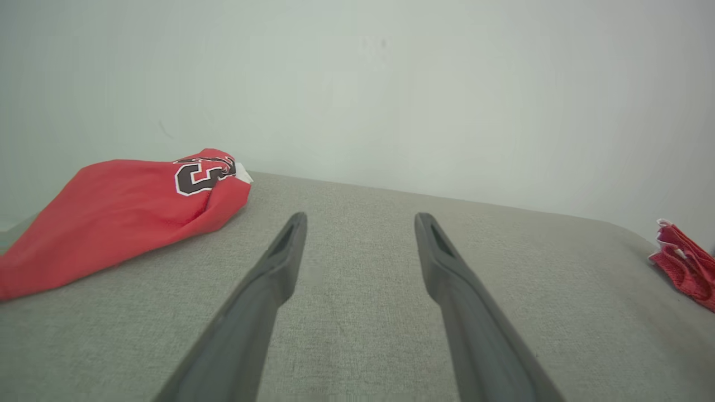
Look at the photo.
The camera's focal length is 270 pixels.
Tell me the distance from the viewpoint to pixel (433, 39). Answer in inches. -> Approx. 20.0 inches
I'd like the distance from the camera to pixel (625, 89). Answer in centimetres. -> Approx. 59.7 centimetres
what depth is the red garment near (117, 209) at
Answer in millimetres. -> Approx. 241 millimetres
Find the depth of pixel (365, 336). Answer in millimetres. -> Approx. 211 millimetres
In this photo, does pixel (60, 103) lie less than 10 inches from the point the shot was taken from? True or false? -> False
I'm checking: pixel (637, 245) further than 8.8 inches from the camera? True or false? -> True
